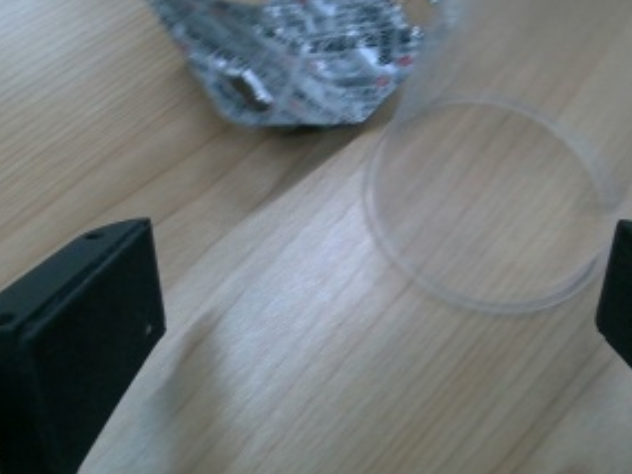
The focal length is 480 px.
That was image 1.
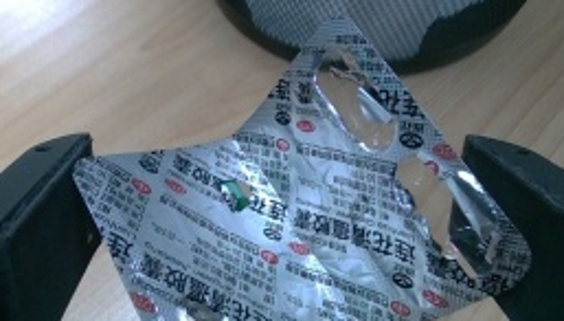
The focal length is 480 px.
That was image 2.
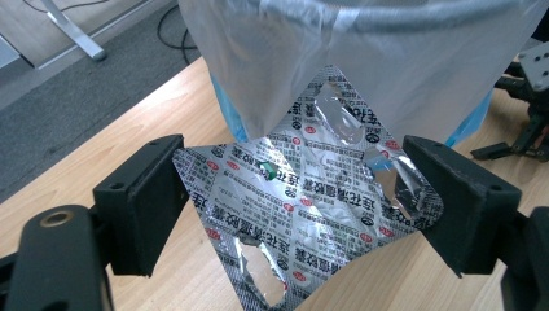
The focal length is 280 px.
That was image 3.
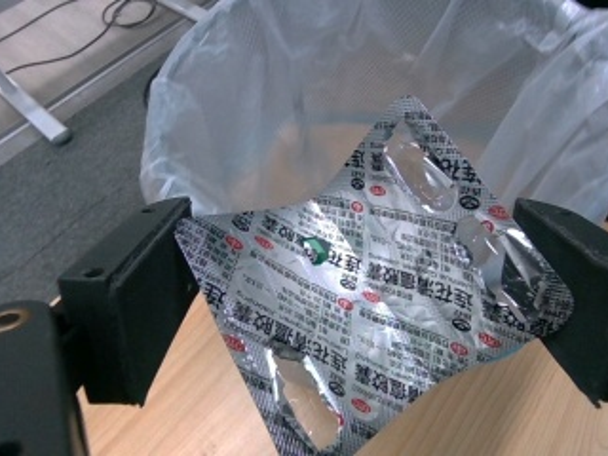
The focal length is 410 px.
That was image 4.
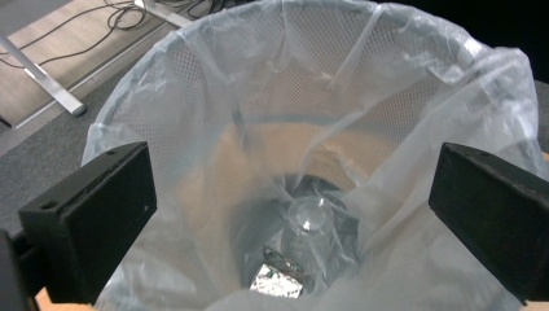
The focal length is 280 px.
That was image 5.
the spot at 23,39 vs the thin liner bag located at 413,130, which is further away the spot at 23,39
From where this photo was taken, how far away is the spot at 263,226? ~36.5 centimetres
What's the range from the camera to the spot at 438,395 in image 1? ~11.0 centimetres
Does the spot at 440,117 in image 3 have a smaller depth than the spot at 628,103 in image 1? no
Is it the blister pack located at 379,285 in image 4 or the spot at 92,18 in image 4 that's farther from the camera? the spot at 92,18 in image 4
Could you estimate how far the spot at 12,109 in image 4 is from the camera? ~158.0 centimetres
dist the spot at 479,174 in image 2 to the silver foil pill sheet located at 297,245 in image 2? ~3.9 centimetres
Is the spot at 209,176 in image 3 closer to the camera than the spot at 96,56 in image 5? yes
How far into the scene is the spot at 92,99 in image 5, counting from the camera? ~139.9 centimetres
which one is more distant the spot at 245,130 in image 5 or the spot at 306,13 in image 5 the spot at 245,130 in image 5
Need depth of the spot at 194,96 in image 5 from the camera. ~22.1 centimetres
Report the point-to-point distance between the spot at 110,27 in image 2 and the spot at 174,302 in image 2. ~22.4 centimetres
